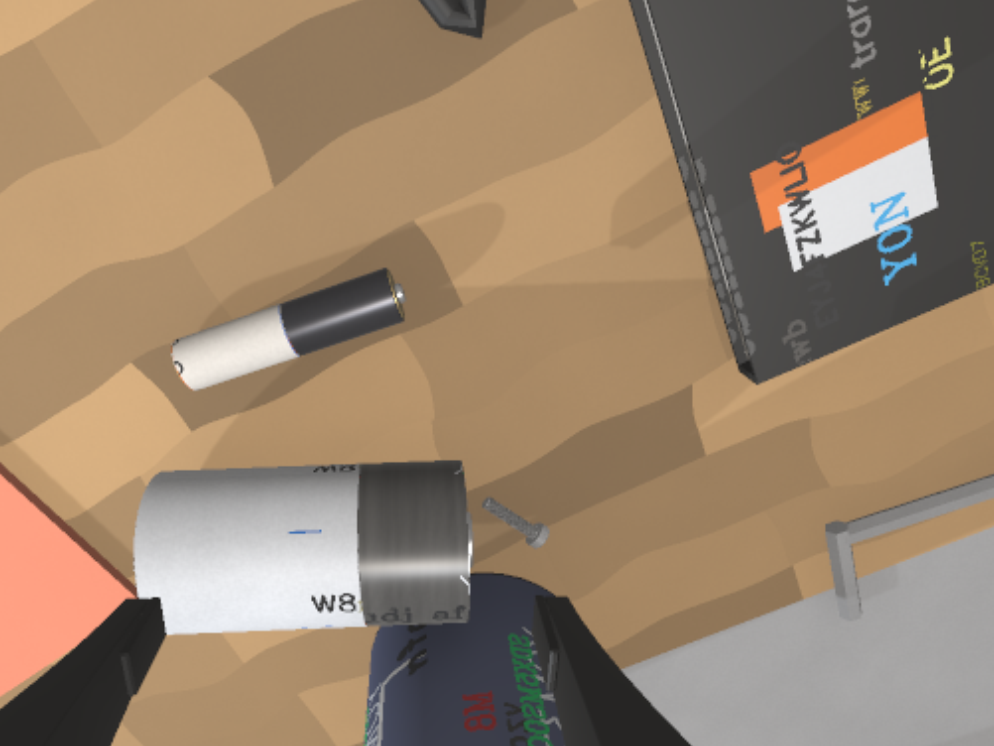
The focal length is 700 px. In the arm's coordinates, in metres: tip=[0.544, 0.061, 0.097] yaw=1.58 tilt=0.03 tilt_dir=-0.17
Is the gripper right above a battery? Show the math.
Battery: at (306, 546)
Where the gripper would land: (354, 583)
Error right in the picture ≈ -0.009 m
Error up in the picture ≈ 0.006 m
Picture right, in the arm's axes = (cos(yaw), sin(yaw)) = (cos(1.58), sin(1.58)) = (-0.009, 1.000)
Picture up, in the arm's axes = (-sin(yaw), cos(yaw)) = (-1.000, -0.009)
Move = error right × picture right + error up × picture up = -0.009 × (-0.009, 1.000) + 0.006 × (-1.000, -0.009) = (-0.006, -0.009) m
Goal = tip + move = (0.544, 0.061) + (-0.006, -0.009) = (0.538, 0.052) m
Distance to move = √((-0.006)² + (-0.009)²) = 0.011 m
Lined up (within 0.02 m)? 0.011 < 0.02, so yes
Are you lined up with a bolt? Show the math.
Bolt: at (520, 524)
Where the gripper would land: (354, 583)
Error right in the picture ≈ 0.035 m
Error up in the picture ≈ -0.004 m
Picture right, in the arm's axes = (cos(yaw), sin(yaw)) = (cos(1.58), sin(1.58)) = (-0.009, 1.000)
Picture up, in the arm's axes = (-sin(yaw), cos(yaw)) = (-1.000, -0.009)
Move = error right × picture right + error up × picture up = 0.035 × (-0.009, 1.000) + (-0.004) × (-1.000, -0.009) = (0.004, 0.035) m
Goal = tip + move = (0.544, 0.061) + (0.004, 0.035) = (0.548, 0.096) m
Distance to move = √(0.004² + 0.035²) = 0.035 m
Lined up (within 0.02 m)? 0.035 ≥ 0.02, so no
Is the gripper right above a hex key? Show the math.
Hex key: at (919, 512)
Where the gripper would land: (354, 583)
Error right in the picture ≈ 0.124 m
Error up in the picture ≈ -0.001 m
Picture right, in the arm's axes = (cos(yaw), sin(yaw)) = (cos(1.58), sin(1.58)) = (-0.009, 1.000)
Picture up, in the arm's axes = (-sin(yaw), cos(yaw)) = (-1.000, -0.009)
Move = error right × picture right + error up × picture up = 0.124 × (-0.009, 1.000) + (-0.001) × (-1.000, -0.009) = (0.000, 0.124) m
Goal = tip + move = (0.544, 0.061) + (0.000, 0.124) = (0.544, 0.185) m
Distance to move = √(0.000² + 0.124²) = 0.124 m
Lined up (within 0.02 m)? 0.124 ≥ 0.02, so no
